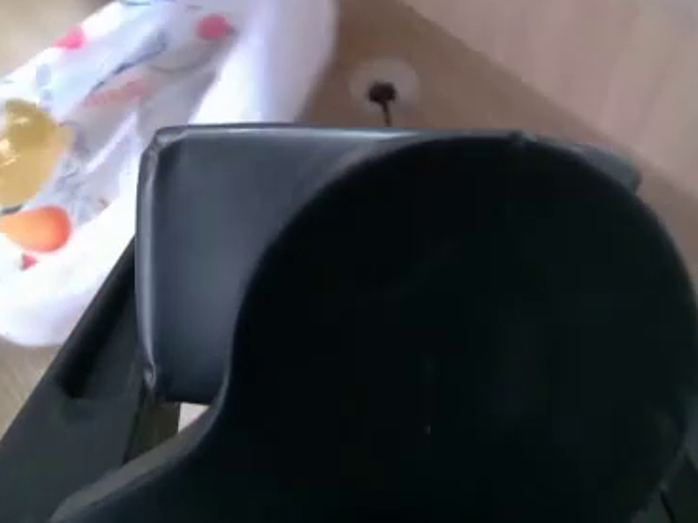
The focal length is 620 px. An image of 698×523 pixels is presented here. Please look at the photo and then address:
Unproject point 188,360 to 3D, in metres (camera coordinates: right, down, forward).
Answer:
(-0.020, 0.012, 0.076)

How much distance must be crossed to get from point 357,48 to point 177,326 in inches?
21.59

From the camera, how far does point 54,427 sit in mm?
80

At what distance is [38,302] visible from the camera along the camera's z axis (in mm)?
349

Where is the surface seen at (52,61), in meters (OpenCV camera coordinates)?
(-0.204, -0.138, 0.407)

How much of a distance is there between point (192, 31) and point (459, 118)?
0.763 ft

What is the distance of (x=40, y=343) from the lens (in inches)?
15.98

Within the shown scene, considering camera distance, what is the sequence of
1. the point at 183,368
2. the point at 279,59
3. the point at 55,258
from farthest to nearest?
the point at 279,59
the point at 55,258
the point at 183,368

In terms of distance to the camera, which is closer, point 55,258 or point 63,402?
point 63,402

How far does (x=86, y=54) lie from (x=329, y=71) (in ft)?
0.735

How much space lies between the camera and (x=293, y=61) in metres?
0.462

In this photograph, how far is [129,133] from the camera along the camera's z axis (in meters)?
0.485

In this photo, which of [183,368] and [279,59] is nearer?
[183,368]

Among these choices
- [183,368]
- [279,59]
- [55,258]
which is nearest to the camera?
[183,368]

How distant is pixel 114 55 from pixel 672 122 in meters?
0.396

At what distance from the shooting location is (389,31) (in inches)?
23.20

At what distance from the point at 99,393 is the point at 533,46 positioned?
0.479 meters

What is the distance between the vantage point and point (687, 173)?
1.491 feet

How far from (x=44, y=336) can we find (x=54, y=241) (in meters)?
0.072

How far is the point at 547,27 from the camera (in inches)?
18.39

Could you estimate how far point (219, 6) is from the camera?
0.462 m

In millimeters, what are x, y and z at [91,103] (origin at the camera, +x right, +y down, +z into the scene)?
(-211, -131, 491)

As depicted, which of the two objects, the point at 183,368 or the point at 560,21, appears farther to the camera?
the point at 560,21
